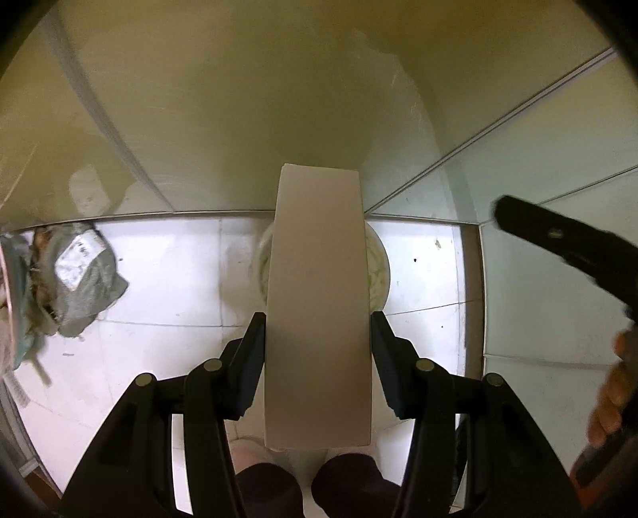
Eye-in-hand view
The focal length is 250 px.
Is the white bin @ <380, 270> at a larger or smaller distance from the camera than the tall white carton @ <319, 303>? Say farther or closer.
Options: closer | farther
Answer: farther
Is the tall white carton @ <319, 303> too wide for a 90 mm grip?
Options: Yes | No
Answer: No
